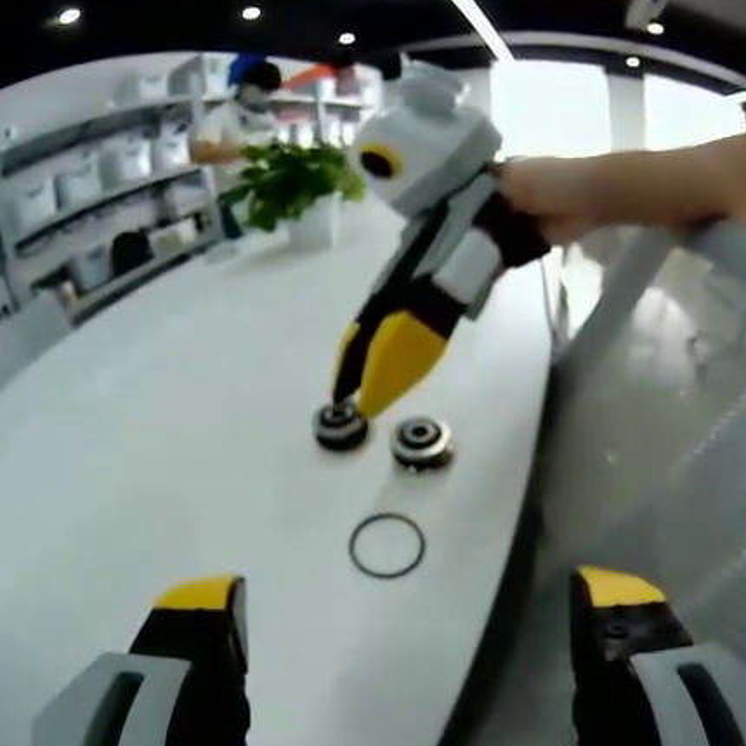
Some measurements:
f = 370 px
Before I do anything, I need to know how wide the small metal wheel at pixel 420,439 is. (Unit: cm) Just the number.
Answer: 3.8
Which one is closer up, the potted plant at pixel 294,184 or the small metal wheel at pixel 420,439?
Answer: small metal wheel
